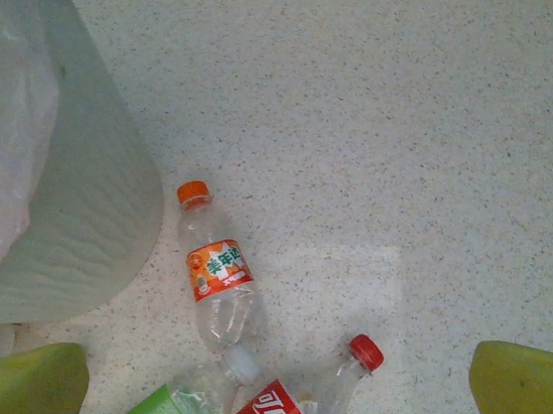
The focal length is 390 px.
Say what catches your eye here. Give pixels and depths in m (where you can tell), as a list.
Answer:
- clear liner [2, 104]
- green-label bottle [166, 412]: 0.289 m
- orange-cap bottle [215, 272]: 0.324 m
- bin [71, 222]: 0.223 m
- red-label bottle [294, 407]: 0.288 m

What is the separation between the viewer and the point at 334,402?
32.1 centimetres

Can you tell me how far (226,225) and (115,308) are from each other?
0.445 feet

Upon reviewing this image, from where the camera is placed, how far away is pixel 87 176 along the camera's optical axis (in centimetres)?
22.4

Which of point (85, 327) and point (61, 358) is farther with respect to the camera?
point (85, 327)

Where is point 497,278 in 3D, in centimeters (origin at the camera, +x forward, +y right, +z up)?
(38.1, 21.8, -7.1)

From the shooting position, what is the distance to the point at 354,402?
1.133 ft

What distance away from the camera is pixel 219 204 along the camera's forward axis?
40.3 centimetres

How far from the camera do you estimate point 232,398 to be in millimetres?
314

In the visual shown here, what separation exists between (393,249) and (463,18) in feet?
1.032

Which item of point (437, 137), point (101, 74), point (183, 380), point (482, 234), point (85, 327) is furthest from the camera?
point (437, 137)

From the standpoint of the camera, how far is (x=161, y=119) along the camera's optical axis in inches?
17.23

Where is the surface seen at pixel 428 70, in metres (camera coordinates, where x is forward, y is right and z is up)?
(0.461, 0.179, 0.160)

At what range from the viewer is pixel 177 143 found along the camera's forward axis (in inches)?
16.84

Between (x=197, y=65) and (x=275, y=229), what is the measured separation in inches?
8.76

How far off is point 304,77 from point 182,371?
341 millimetres

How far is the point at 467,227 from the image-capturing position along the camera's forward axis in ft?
1.306

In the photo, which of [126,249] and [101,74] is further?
[126,249]
